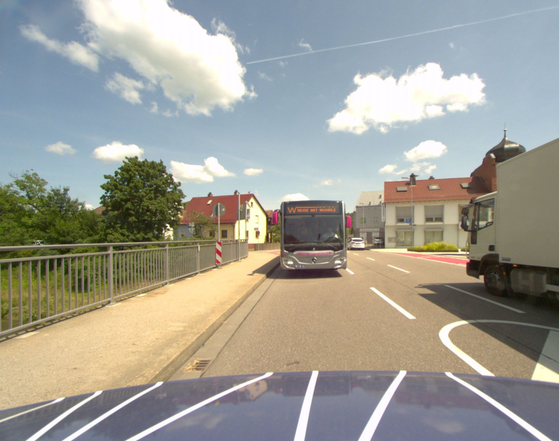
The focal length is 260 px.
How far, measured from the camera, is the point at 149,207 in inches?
1172

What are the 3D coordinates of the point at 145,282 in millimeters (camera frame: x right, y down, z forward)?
(-3375, 1635, 7130)

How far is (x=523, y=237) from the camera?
455 centimetres

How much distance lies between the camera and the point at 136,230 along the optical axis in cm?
3614

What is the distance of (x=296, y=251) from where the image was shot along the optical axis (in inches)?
371

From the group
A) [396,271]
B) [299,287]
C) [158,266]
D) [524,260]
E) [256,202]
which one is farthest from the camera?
[256,202]

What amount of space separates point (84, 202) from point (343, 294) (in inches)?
1712

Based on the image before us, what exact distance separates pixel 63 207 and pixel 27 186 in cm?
470

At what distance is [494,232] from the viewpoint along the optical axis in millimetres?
5484

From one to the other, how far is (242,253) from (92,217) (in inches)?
1088

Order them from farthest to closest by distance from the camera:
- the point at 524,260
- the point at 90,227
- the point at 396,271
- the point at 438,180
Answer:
the point at 90,227, the point at 438,180, the point at 396,271, the point at 524,260

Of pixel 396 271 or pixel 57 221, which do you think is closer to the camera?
pixel 396 271

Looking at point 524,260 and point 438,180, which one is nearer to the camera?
point 524,260

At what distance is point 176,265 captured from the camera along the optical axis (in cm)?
878

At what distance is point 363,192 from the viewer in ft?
195

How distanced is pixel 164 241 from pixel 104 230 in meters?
6.80

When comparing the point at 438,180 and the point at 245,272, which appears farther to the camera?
the point at 438,180

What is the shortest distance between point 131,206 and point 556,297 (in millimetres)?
33014

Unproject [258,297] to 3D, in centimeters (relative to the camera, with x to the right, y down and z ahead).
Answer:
(-54, 222, 740)

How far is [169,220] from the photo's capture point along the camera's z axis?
34.0 meters

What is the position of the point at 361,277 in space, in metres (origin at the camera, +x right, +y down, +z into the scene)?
(3.32, 2.28, 9.81)

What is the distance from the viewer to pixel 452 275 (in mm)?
9148

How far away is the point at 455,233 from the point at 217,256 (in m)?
29.5
